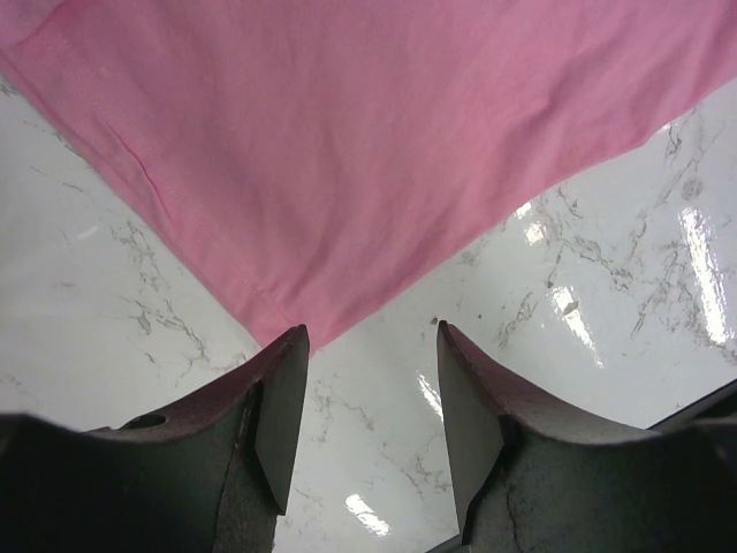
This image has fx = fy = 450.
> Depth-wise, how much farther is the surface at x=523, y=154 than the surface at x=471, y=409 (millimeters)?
Close to 132 millimetres.
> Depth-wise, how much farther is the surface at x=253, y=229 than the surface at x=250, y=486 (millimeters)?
Close to 139 millimetres.
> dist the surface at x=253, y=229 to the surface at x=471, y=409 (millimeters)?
Somewhere around 157 millimetres.
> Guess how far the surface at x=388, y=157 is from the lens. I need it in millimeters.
The depth is 216 millimetres.
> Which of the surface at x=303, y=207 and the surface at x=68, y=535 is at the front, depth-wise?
That would be the surface at x=68, y=535.
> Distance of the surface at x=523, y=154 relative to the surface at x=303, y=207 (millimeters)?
I get 114 millimetres.
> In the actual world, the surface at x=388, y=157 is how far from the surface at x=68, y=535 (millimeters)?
Straight line: 197 millimetres.
